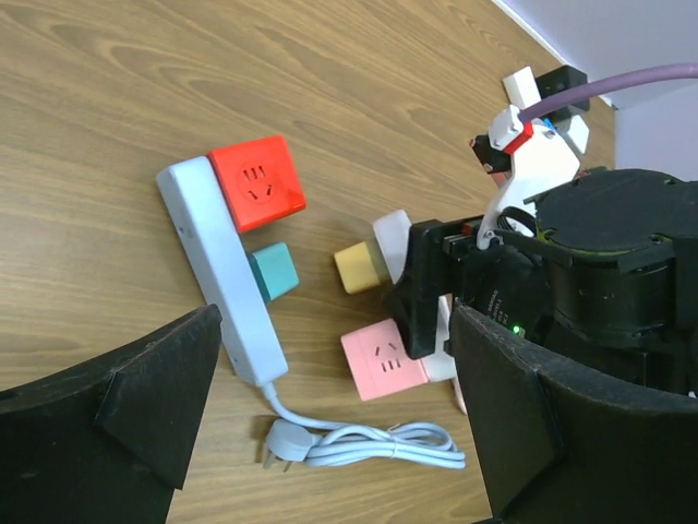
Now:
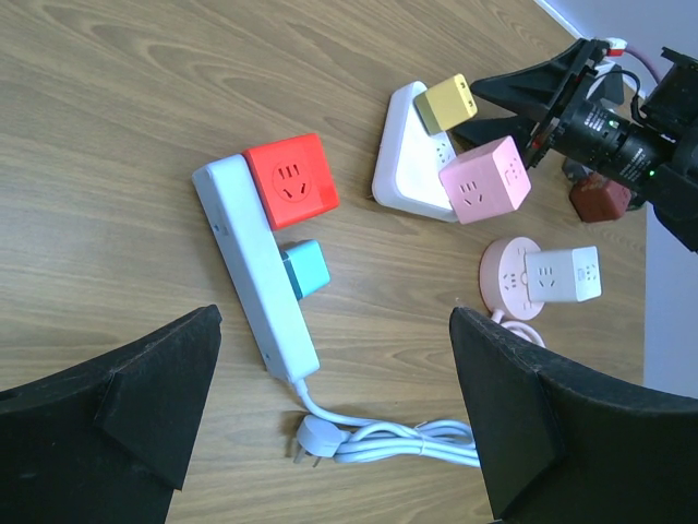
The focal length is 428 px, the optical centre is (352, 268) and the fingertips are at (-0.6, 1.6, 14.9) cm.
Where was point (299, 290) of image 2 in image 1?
[266, 293]
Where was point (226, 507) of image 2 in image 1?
[193, 515]
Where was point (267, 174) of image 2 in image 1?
[232, 175]
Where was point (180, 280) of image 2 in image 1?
[145, 283]
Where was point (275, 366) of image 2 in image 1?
[243, 370]
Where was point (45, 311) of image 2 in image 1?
[1, 316]
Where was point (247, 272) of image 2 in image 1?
[213, 275]
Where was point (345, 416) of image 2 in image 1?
[315, 419]
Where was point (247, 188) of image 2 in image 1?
[211, 190]
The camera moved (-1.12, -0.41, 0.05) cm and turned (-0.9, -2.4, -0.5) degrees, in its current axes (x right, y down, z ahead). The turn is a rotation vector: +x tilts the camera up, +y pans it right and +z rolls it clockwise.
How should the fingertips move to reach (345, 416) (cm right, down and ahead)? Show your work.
Same point in image 1: (315, 419)
Lens distortion: small
Without the rotation = (315, 419) rotated by (0.9, 2.4, 0.5) degrees = (332, 411)
Shift in x = 332 - 345 = -13 px
Pixels from centre = 332 - 352 = -20 px
Depth = (focal length * move right - pixels from centre * move ahead) / shift = (428 * (-1.12) - (-20) * 0.05) / (-13) = (-479.36 - (-1)) / (-13) = -478.36 / (-13) = 36.8 cm
Right of the camera = (x - centre x) * depth / focal length = (345 - 352) * 36.8 / 428 = -0.6 cm
Down from the camera = (y - centre y) * depth / focal length = (416 - 268) * 36.8 / 428 = 12.7 cm
From the fingertips = (right, down, depth) - fingertips = (-0.6, 12.7, 36.8) - (-0.6, 1.6, 14.9) = (0.0, 11.1, 21.9) cm
If I closed now, would that point be between the fingertips? no
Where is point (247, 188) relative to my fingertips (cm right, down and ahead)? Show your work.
Same point in image 1: (211, 190)
Lens distortion: small
Without the rotation = (211, 190) rotated by (0.9, 2.4, 0.5) degrees = (231, 183)
Shift in x = 231 - 247 = -16 px
Pixels from centre = 231 - 352 = -121 px
Depth = (focal length * move right - pixels from centre * move ahead) / shift = (428 * (-1.12) - (-121) * 0.05) / (-16) = (-479.36 - (-6.05)) / (-16) = -473.31 / (-16) = 29.6 cm
Right of the camera = (x - centre x) * depth / focal length = (247 - 352) * 29.6 / 428 = -7.3 cm
Down from the camera = (y - centre y) * depth / focal length = (188 - 268) * 29.6 / 428 = -5.5 cm
From the fingertips = (right, down, depth) - fingertips = (-7.3, -5.5, 29.6) - (-0.6, 1.6, 14.9) = (-6.7, -7.1, 14.7) cm
If I closed now, would that point be between the fingertips? no
